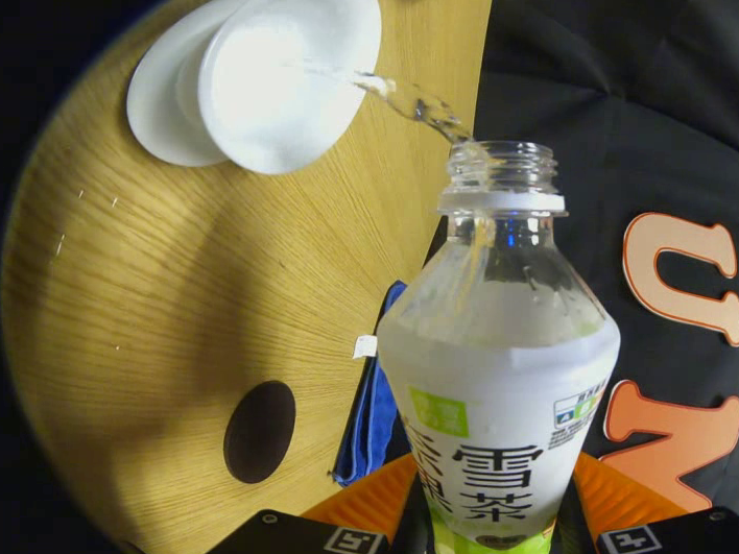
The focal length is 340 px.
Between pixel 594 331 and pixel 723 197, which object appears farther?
pixel 723 197

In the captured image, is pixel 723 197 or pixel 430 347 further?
pixel 723 197

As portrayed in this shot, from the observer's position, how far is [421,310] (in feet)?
0.224

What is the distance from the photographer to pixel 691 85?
0.362 m

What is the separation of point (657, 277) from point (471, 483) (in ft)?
1.799

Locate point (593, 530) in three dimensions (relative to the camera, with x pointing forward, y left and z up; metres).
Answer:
(0.049, -0.050, -0.077)

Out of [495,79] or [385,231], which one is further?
[495,79]

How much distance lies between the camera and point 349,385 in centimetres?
39.6

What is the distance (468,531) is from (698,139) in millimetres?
886

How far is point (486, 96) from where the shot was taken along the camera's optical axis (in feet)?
1.998

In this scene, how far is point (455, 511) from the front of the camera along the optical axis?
7.7cm

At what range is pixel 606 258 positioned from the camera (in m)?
0.447

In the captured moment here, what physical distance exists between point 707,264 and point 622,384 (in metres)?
0.319

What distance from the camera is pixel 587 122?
508 millimetres

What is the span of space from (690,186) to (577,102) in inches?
12.28

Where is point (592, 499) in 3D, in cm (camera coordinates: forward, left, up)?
(6.3, -6.0, -7.8)

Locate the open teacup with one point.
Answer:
(289,68)

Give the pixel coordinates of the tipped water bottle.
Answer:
(498, 355)

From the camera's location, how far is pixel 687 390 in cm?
29.7
